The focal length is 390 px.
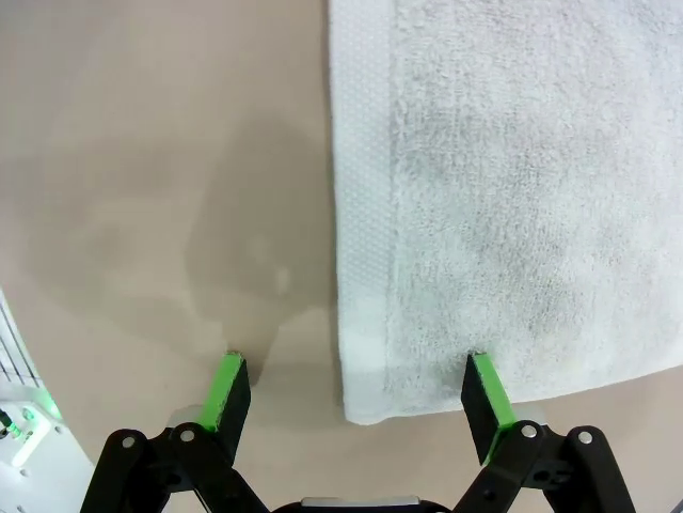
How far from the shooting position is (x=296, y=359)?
141 millimetres

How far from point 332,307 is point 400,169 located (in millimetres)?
52

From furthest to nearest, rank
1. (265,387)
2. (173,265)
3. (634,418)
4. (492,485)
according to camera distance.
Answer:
1. (634,418)
2. (265,387)
3. (173,265)
4. (492,485)

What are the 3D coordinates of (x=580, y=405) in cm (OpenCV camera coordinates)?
(11.8, 7.2, 15.8)

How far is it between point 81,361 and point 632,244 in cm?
23.9

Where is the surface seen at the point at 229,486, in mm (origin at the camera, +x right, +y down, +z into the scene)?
(-26, 52, 77)

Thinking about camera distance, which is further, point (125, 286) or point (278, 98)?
point (125, 286)

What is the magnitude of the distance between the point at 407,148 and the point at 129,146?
0.087m

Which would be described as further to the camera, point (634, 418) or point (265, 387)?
point (634, 418)

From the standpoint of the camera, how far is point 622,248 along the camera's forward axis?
12.3cm

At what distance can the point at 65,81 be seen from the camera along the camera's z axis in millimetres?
97

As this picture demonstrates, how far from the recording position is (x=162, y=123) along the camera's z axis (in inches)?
4.14

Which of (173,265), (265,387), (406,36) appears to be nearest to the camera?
(406,36)

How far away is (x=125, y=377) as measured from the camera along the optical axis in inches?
5.78

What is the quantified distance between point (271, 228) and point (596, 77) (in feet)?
0.391

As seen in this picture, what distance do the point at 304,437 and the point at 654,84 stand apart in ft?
0.666

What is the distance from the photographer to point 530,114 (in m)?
0.105

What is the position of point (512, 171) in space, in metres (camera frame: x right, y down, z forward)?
(0.054, -0.028, 0.113)

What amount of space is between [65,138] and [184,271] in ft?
0.214

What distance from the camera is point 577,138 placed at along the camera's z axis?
0.352 ft

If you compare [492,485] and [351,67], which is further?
[351,67]

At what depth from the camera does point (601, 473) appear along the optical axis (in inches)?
2.83

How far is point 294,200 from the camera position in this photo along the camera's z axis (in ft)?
0.382
